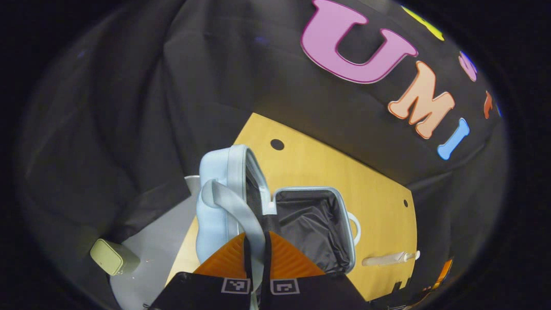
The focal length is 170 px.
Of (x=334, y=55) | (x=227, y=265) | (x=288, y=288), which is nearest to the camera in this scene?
(x=288, y=288)

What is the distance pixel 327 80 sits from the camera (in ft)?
0.840

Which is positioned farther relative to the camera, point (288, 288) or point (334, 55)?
point (334, 55)

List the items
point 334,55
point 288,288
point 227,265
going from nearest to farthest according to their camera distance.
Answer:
point 288,288 → point 227,265 → point 334,55

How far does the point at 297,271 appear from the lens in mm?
73

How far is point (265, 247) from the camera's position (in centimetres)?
10.4

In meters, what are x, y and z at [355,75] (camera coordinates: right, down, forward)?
(0.135, -0.150, 0.221)

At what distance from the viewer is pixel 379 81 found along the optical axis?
210 millimetres

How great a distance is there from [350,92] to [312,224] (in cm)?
26.5

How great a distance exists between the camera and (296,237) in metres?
0.221

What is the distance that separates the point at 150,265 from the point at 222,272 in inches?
33.90

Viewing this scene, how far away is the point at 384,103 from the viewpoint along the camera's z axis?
24.2 cm

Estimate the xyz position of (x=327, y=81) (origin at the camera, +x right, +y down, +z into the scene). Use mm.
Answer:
(94, -149, 258)

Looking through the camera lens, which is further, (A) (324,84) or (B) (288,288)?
(A) (324,84)

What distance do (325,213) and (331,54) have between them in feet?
0.970

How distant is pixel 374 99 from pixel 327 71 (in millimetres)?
102

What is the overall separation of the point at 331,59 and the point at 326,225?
0.304 metres

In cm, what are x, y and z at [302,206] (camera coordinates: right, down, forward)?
(4.5, 9.4, 25.5)

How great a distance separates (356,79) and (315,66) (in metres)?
0.072

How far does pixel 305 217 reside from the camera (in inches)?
9.56

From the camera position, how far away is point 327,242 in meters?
0.221

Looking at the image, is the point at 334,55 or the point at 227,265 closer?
the point at 227,265

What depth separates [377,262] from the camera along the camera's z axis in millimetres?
183
